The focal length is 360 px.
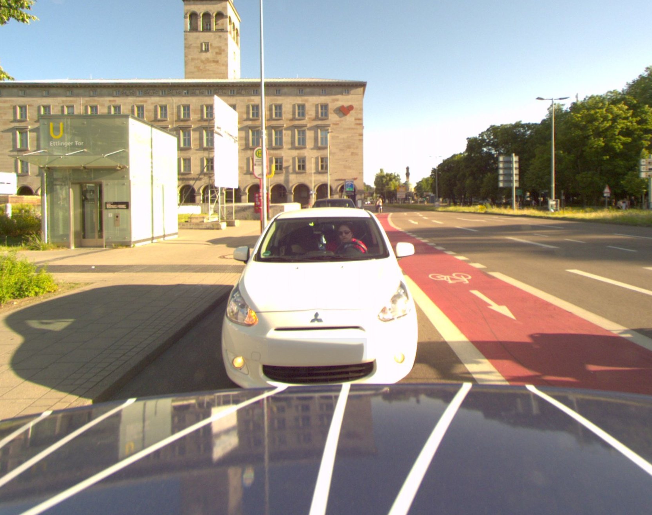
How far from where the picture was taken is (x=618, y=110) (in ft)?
150

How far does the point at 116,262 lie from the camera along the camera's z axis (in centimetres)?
983

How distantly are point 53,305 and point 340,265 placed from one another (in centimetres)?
498

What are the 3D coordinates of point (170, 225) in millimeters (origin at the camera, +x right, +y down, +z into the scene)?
(-6050, -1319, 14399)

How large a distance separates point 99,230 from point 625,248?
17290mm

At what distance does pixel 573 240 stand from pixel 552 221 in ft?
31.3

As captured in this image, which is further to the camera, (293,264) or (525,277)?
(525,277)

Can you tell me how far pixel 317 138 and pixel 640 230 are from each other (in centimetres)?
4588

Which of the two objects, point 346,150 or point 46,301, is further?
point 346,150

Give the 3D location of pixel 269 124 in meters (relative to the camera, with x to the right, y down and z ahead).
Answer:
(-8.77, -20.77, 53.84)

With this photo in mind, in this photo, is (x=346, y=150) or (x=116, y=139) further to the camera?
(x=346, y=150)

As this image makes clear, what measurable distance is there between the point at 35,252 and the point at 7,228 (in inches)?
176

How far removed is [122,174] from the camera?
11.4 m

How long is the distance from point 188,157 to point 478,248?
53343 mm

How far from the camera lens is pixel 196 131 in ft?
179

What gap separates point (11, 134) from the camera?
55.8 m

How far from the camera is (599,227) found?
52.7 ft

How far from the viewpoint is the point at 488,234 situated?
591 inches

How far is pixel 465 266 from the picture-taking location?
853cm

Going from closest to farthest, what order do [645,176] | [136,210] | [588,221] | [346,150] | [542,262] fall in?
[542,262], [136,210], [588,221], [645,176], [346,150]

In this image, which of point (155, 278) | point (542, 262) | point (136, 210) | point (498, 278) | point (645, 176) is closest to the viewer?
point (498, 278)

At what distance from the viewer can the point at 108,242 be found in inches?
466

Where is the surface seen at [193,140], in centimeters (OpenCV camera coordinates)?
(-2040, -1827, 5474)
